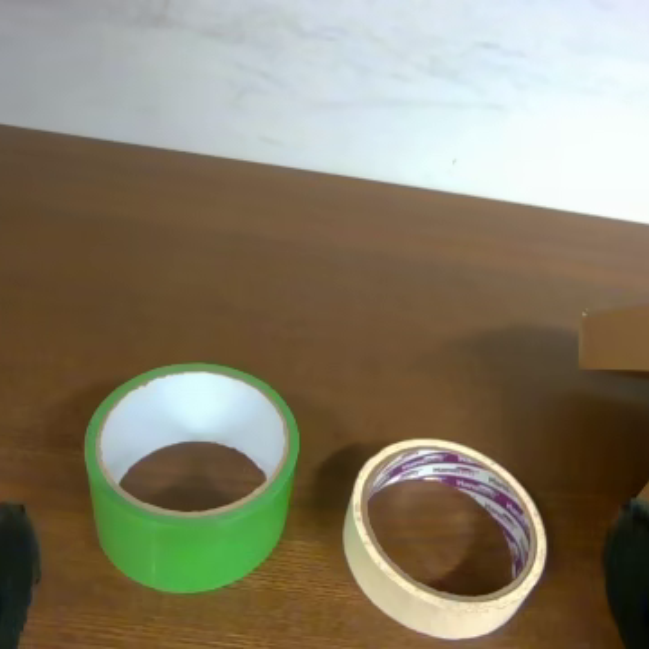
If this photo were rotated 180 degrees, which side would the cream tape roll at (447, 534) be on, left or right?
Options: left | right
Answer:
left
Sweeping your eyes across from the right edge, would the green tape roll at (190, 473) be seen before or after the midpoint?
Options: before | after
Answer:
after
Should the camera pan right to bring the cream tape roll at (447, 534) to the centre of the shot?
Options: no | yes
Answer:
yes
